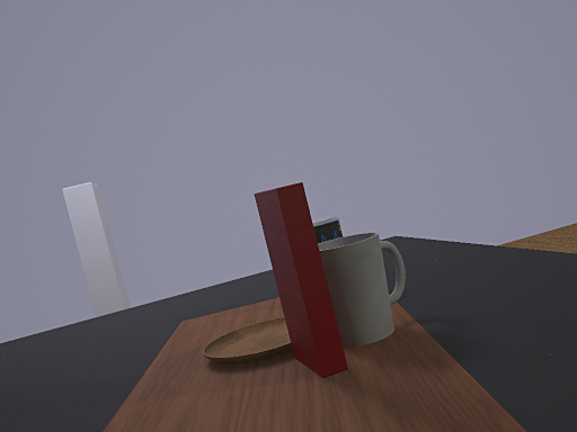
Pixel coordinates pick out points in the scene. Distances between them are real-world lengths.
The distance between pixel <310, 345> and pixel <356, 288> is 8.1 cm.
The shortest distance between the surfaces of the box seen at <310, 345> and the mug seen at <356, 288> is 1.1 cm.
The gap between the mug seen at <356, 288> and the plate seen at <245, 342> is 1.1 cm.
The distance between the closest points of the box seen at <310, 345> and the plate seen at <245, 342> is 1.1 cm.
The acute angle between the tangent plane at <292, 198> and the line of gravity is 0 degrees.
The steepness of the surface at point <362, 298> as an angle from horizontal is 86 degrees.
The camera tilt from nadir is 87 degrees.
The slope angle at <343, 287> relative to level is 86 degrees.
